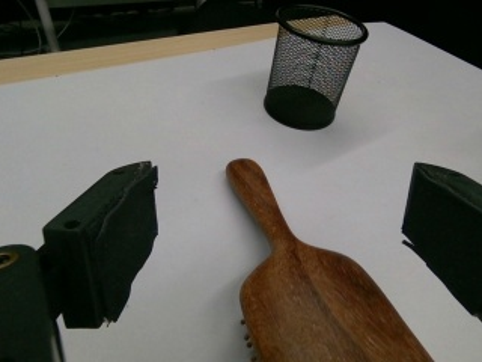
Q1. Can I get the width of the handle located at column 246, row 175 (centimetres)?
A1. Roughly 2.2 cm.

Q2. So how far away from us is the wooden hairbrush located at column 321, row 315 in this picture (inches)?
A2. 6.7 in or so.

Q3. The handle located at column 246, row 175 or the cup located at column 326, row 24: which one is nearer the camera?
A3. It looks like the handle is nearer.

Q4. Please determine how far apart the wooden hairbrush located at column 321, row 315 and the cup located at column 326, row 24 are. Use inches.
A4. Somewhere around 11.3 in.

